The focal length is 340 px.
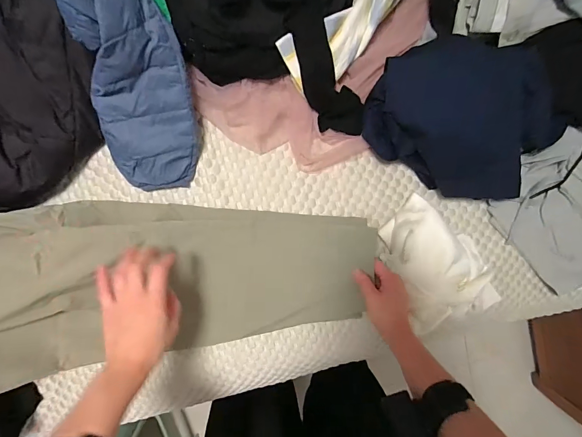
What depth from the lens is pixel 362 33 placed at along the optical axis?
0.505 meters

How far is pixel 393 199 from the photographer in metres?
0.583

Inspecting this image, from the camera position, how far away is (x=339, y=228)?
57.7 centimetres

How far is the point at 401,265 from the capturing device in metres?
0.544

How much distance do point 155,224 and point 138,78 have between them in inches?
8.12

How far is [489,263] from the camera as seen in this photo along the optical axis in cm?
59.6

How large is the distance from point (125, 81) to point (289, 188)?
0.273 meters

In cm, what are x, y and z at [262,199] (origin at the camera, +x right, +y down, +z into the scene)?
(-4.5, -3.2, 56.9)

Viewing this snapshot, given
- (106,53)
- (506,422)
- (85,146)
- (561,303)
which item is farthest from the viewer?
(506,422)

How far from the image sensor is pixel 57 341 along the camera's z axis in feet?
1.750

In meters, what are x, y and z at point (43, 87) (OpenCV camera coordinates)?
(-0.338, -0.179, 0.484)

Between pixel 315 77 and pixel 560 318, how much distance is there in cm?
115.4

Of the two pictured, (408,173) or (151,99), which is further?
(408,173)

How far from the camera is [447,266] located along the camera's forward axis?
508 mm

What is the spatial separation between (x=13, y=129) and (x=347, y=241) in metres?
0.513

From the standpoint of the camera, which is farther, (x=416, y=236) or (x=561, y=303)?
(x=561, y=303)

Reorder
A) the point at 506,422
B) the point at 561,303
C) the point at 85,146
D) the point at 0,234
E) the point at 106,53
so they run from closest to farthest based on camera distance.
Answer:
1. the point at 106,53
2. the point at 0,234
3. the point at 85,146
4. the point at 561,303
5. the point at 506,422

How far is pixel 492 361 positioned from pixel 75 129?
1.897m

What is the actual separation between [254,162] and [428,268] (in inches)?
12.66

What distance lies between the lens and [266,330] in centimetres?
58.1

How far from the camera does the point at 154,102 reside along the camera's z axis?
48.1 centimetres

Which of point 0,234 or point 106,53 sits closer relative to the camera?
point 106,53

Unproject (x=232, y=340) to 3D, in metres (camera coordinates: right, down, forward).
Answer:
(-0.097, 0.206, 0.581)
